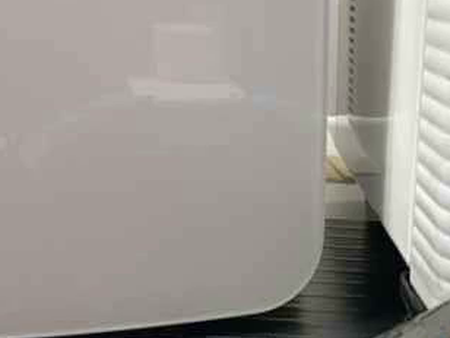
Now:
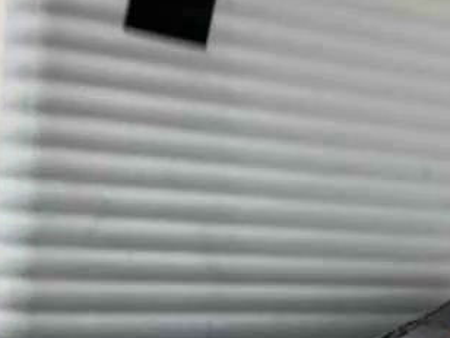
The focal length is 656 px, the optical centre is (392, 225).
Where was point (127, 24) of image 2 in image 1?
out of view
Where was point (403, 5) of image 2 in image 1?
out of view
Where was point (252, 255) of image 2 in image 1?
out of view
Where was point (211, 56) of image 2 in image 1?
out of view
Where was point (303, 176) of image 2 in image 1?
out of view
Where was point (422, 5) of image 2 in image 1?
out of view
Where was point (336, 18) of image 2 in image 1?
out of view
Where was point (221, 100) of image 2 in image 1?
out of view
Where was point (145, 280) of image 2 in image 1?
out of view
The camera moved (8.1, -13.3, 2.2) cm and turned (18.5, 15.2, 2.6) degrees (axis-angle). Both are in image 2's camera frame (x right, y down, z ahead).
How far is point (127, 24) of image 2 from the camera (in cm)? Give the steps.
Same point in image 1: out of view, so can't triangulate
Estimated depth ~ 16.0 cm
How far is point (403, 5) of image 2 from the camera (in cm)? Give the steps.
Same point in image 1: out of view, so can't triangulate
Estimated depth ~ 18.8 cm
